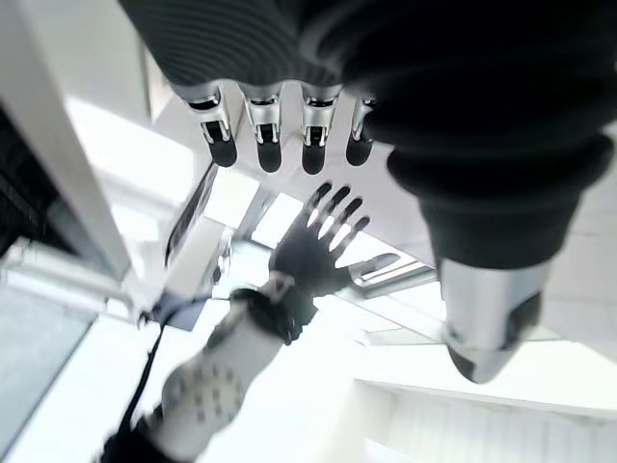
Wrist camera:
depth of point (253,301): 31.3 centimeters
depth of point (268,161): 19.1 centimeters
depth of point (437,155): 6.1 centimeters
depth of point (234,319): 30.5 centimeters
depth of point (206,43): 6.9 centimeters
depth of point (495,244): 8.1 centimeters
